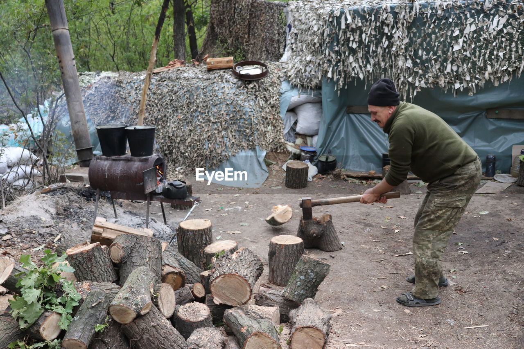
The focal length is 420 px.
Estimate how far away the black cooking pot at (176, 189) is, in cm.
608.2
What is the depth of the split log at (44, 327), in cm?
306.6
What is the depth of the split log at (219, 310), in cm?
377.0
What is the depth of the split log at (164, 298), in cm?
347.3
